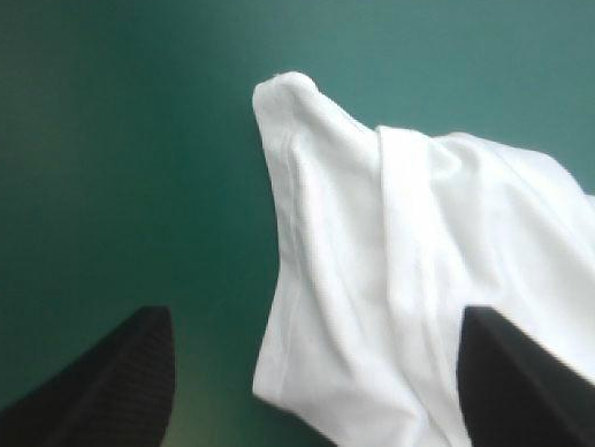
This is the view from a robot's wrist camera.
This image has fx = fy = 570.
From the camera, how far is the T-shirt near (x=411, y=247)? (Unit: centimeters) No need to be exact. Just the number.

29

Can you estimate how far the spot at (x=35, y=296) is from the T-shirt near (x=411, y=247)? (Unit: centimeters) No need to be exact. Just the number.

21

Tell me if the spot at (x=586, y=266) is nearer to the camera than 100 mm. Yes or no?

No

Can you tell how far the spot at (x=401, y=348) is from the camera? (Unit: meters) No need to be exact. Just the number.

0.28

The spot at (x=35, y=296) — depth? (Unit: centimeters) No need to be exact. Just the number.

33

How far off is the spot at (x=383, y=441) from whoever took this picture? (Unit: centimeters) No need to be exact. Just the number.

27

